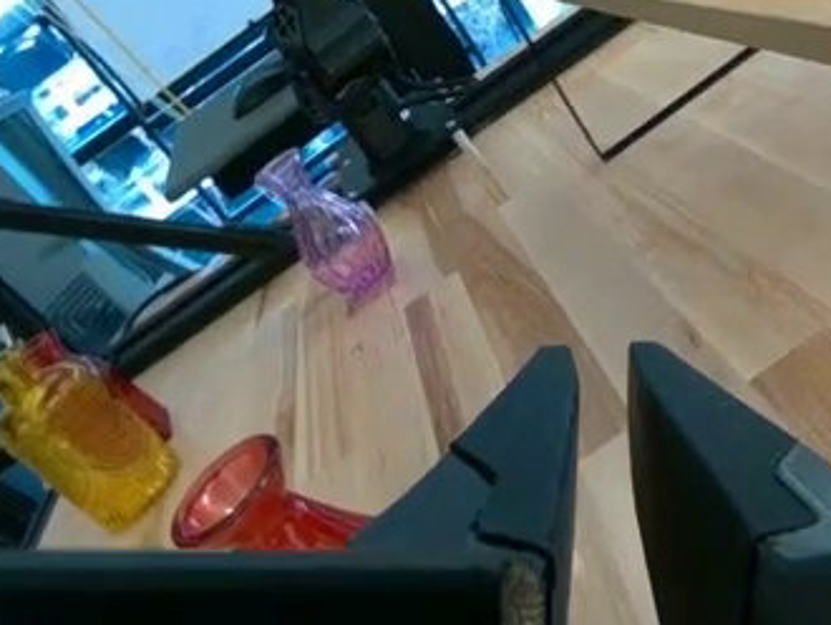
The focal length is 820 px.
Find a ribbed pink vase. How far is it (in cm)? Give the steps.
Location: (341, 240)
Edge pixels: (289, 153), (371, 294)
Size in the image = √((371 - 289)² + (294 - 153)²) = 163 px
Physical size ≈ 11.7 cm
Distance = focal length · physical size / size in the image = 820 · 11.7 / 163 = 58.9 cm
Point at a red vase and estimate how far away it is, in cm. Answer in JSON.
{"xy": [240, 512], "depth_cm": 25.1}
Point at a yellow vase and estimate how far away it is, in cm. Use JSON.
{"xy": [71, 434], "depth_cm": 50.4}
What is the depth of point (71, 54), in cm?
330.9
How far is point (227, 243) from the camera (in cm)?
73.2
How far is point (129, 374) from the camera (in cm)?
75.2
